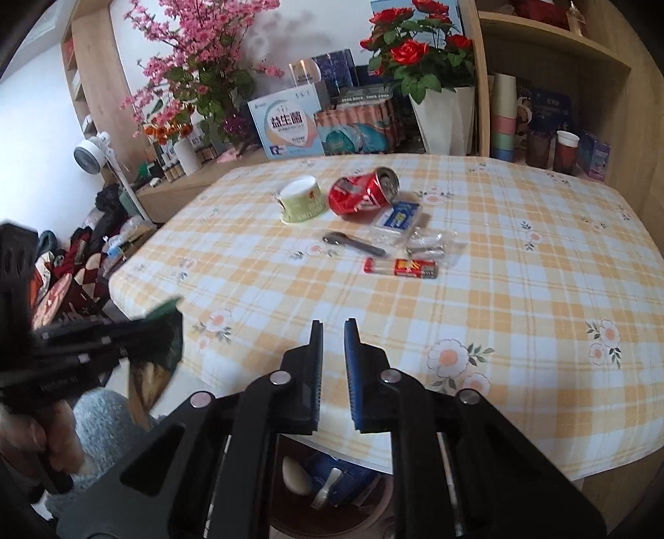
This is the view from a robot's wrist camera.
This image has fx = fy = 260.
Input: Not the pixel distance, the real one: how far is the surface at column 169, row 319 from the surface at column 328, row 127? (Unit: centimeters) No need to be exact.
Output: approximately 63 centimeters
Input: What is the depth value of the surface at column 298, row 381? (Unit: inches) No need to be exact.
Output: approximately 3 inches
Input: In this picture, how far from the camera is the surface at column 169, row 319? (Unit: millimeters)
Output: approximately 149 millimeters
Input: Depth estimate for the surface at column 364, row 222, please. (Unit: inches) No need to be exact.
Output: approximately 15 inches
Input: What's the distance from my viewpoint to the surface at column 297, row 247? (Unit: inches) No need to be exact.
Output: approximately 15 inches
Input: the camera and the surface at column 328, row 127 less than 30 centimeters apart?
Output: no
